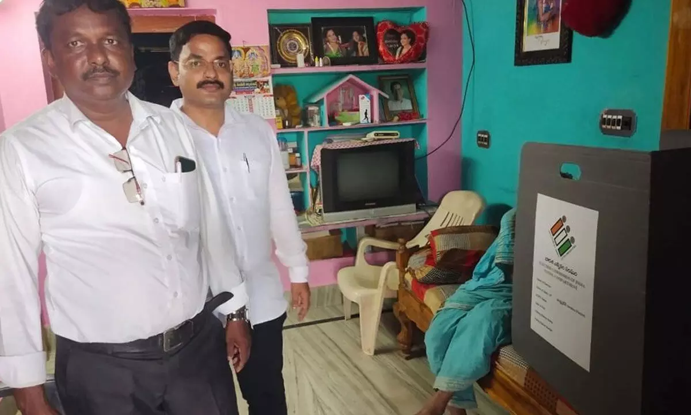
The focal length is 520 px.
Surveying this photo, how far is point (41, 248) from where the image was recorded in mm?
1020

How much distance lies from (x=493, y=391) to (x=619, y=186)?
4.41 feet

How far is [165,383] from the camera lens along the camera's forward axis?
3.57ft

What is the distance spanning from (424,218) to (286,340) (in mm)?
1124

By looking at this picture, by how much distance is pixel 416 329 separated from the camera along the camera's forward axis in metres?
2.92

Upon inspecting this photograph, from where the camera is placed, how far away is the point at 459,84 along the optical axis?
3.41 metres

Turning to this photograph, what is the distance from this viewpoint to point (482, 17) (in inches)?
122

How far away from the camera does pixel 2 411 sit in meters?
2.17

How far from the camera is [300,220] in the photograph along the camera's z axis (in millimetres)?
3168

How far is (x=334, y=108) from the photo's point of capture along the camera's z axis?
3.37m

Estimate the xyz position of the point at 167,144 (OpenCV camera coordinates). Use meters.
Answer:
(-0.39, -0.14, 1.13)

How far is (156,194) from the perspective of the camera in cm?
107

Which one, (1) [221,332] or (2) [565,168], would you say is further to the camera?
(2) [565,168]

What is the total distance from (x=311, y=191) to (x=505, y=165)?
119 centimetres

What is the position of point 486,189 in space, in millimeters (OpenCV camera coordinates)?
(873, -113, 3219)

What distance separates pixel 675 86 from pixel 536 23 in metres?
0.93

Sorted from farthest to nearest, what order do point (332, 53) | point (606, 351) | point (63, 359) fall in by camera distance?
point (332, 53)
point (63, 359)
point (606, 351)

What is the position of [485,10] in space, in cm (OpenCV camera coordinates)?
(83, -116, 306)

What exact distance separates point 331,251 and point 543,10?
70.1 inches

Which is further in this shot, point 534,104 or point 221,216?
point 534,104

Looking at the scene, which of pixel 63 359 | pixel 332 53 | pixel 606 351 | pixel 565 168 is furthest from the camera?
pixel 332 53

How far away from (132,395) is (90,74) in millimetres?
649

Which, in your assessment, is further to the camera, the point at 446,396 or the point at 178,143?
the point at 446,396
